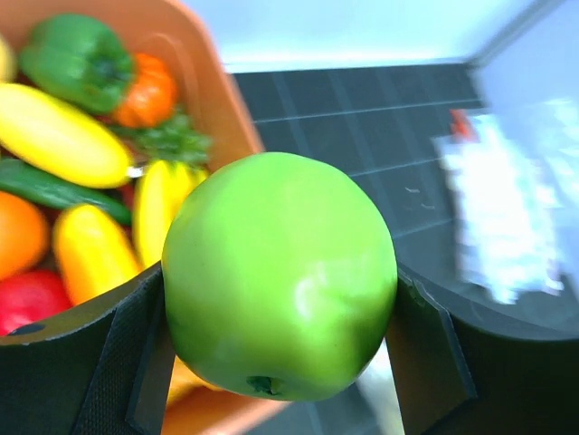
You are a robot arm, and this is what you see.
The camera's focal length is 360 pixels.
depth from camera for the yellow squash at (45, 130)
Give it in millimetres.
280 millimetres.
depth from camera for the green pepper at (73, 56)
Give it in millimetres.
269 millimetres.
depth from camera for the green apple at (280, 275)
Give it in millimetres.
91 millimetres.
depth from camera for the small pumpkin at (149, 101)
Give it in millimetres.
344 millimetres.
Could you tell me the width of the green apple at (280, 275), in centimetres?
7.2 centimetres.
